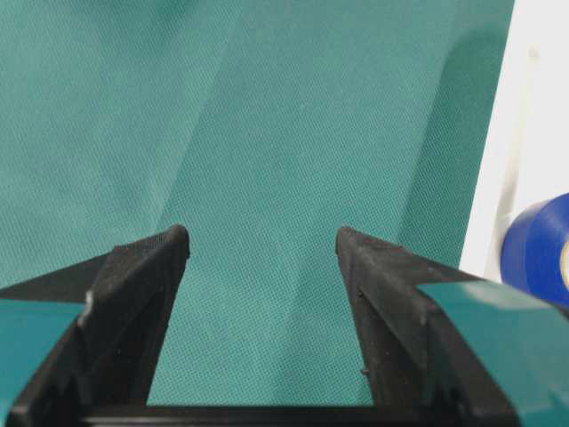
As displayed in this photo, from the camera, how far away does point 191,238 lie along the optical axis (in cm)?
25.2

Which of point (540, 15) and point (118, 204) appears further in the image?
point (540, 15)

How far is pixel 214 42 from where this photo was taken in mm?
272

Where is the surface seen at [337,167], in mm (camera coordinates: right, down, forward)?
(27, -26, 274)

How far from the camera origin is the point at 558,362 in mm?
78

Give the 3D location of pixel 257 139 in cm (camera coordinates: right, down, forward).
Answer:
(-1.1, -3.8, 26.8)

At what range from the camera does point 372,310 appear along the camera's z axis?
0.426ft

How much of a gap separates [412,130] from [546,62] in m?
0.090

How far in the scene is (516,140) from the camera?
29.7 cm

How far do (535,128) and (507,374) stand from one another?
255mm

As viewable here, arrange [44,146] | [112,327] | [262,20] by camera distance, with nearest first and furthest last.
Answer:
[112,327], [44,146], [262,20]

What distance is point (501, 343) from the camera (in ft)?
0.263

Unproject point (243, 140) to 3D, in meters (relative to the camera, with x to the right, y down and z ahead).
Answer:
(-0.017, -0.038, 0.266)

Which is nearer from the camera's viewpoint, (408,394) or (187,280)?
(408,394)

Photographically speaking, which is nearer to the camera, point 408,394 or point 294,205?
point 408,394

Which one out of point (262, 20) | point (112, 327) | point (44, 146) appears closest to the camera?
point (112, 327)

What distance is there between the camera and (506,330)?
0.083 meters

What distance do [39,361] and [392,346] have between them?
0.073 metres

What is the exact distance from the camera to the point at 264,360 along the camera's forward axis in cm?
25.0

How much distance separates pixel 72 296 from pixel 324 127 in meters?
0.197

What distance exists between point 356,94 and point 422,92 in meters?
0.035

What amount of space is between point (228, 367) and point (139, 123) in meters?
0.114

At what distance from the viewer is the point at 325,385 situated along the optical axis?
253mm
